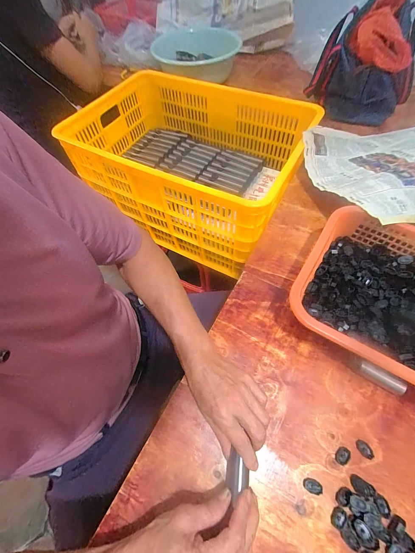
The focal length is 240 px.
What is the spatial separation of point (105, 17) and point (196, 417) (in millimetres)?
1467

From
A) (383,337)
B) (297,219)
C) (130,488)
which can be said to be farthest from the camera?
(297,219)

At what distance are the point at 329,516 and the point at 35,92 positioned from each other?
1223mm

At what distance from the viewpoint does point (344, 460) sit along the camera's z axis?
323mm

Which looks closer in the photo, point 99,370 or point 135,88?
point 99,370

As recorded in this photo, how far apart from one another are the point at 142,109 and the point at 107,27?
19.73 inches

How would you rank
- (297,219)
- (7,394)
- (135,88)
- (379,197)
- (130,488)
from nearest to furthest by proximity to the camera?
(7,394), (130,488), (379,197), (297,219), (135,88)

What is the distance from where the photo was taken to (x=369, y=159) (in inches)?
22.59

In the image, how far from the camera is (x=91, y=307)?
309 mm

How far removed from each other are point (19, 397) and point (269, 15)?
3.741 ft

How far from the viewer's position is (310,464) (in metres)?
0.324

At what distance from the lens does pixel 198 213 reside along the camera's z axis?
22.20 inches

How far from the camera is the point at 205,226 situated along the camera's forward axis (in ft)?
1.923

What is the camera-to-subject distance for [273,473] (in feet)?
1.053

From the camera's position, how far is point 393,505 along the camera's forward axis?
29.6 cm

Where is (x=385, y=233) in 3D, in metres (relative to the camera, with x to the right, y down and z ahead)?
(0.315, -0.075, 0.418)

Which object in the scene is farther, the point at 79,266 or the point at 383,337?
the point at 383,337

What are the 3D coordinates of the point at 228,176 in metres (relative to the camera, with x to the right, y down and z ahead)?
(0.066, -0.320, 0.758)

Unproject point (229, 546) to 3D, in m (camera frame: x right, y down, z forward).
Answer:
(0.022, 0.272, 0.238)

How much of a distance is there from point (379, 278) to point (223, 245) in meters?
0.355

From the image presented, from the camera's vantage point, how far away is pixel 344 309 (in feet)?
1.284

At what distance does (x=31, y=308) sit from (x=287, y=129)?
76.9 cm

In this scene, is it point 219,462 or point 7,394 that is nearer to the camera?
point 7,394
